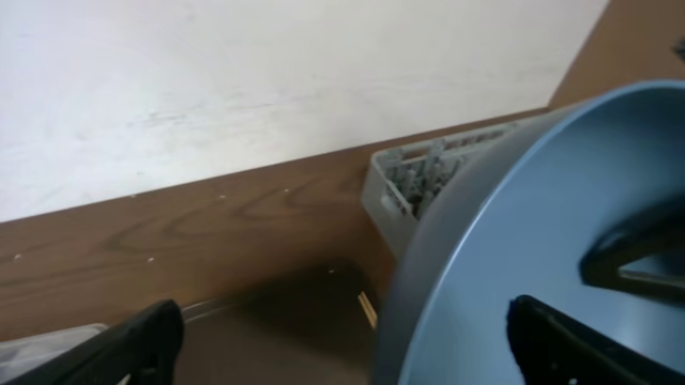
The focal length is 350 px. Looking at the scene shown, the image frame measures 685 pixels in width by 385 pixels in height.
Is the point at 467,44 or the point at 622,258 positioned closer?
the point at 622,258

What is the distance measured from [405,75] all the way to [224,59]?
345mm

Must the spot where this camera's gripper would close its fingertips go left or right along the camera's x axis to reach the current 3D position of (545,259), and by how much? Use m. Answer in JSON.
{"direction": "right", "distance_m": 0.098}

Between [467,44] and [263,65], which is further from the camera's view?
[467,44]

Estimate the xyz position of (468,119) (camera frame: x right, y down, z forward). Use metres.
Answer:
(0.309, -0.184, 0.873)

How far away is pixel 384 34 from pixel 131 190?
51.8cm

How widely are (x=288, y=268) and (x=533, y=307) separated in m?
0.485

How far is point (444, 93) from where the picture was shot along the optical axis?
0.772 m

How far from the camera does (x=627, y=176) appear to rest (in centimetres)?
15.5

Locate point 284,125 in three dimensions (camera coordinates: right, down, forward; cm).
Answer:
(-11.3, -12.4, 64.5)

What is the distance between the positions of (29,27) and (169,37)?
0.474 feet

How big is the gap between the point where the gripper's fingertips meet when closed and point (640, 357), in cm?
6.4

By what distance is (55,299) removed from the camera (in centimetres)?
46.8

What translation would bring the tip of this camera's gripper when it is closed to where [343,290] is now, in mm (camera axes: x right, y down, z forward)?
(-2, 114, 429)

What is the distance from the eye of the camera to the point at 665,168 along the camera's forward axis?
0.154 meters

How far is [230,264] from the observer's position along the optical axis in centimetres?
53.5

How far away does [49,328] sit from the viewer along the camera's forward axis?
0.441 metres

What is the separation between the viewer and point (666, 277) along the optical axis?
6.54 inches

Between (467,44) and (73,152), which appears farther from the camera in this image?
(467,44)

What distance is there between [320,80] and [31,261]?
52.1 cm

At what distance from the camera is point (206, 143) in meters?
0.599

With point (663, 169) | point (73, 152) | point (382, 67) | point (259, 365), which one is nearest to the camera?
point (663, 169)

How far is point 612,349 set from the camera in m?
0.064

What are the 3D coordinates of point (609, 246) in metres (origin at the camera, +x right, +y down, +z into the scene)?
(0.133, 0.027, 0.173)

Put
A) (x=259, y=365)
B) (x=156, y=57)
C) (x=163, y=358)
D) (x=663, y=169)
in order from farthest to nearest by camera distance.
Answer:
(x=156, y=57) > (x=259, y=365) > (x=663, y=169) > (x=163, y=358)

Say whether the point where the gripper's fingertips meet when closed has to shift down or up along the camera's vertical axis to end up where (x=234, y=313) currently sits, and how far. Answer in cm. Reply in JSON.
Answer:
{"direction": "down", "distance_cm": 13.5}

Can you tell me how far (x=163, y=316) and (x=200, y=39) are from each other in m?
0.491
